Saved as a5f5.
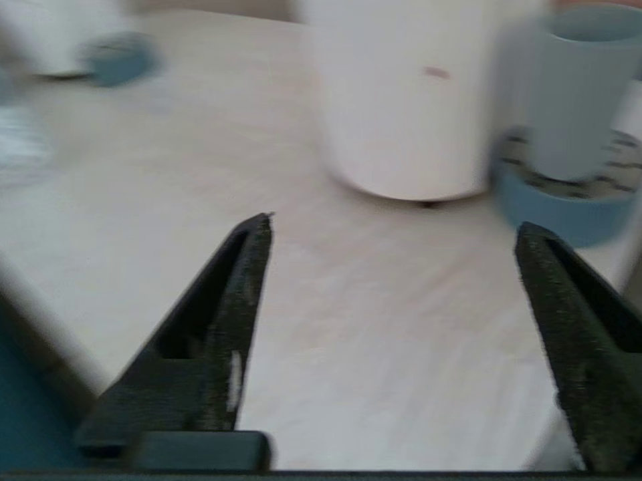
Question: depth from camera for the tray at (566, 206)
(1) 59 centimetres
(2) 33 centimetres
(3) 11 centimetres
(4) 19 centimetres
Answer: 2

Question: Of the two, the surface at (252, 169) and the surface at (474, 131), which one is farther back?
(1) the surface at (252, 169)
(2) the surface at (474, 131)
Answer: 1

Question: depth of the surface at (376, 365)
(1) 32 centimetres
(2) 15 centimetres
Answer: 1

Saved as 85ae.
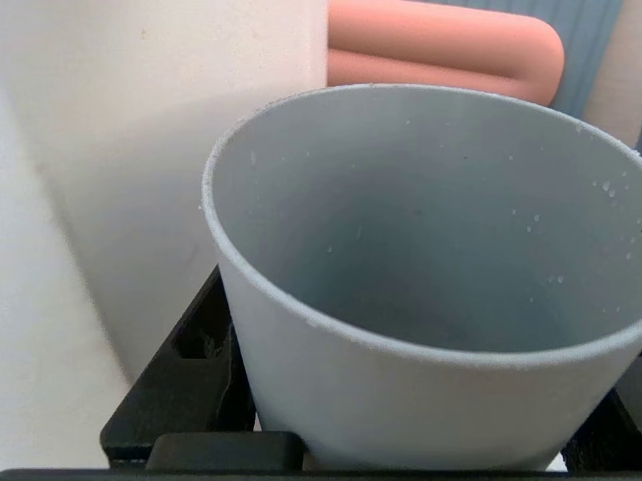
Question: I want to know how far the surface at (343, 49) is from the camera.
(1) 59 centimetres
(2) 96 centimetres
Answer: 2

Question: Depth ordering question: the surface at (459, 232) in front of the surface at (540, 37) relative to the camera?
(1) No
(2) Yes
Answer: 2

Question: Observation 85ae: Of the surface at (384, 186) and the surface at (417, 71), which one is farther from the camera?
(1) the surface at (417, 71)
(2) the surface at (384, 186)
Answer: 1

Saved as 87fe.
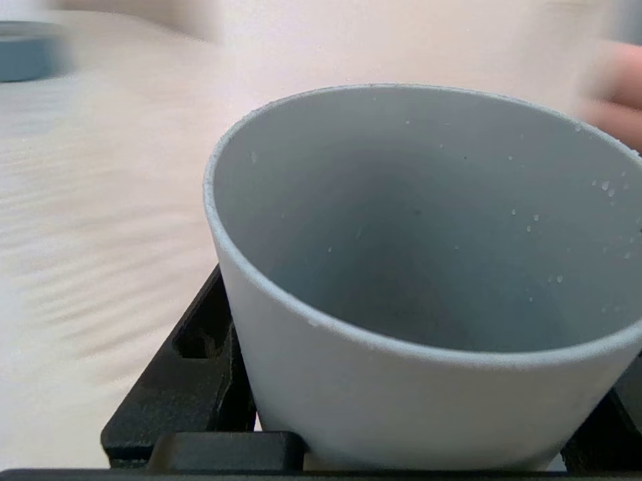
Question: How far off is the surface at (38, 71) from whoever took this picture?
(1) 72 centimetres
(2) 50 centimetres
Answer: 1

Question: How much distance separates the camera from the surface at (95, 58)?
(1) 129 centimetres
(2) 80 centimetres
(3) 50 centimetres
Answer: 2

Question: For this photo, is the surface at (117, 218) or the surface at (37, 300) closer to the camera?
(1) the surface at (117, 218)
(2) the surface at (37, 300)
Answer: 2

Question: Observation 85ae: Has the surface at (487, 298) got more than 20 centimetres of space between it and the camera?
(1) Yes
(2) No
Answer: 2

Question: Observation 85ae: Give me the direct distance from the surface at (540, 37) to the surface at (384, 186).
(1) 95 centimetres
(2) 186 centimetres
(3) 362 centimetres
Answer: 1

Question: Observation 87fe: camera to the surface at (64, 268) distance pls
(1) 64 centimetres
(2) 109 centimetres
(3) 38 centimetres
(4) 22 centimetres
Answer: 3

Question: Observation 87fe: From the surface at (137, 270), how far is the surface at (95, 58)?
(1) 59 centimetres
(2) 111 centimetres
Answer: 1

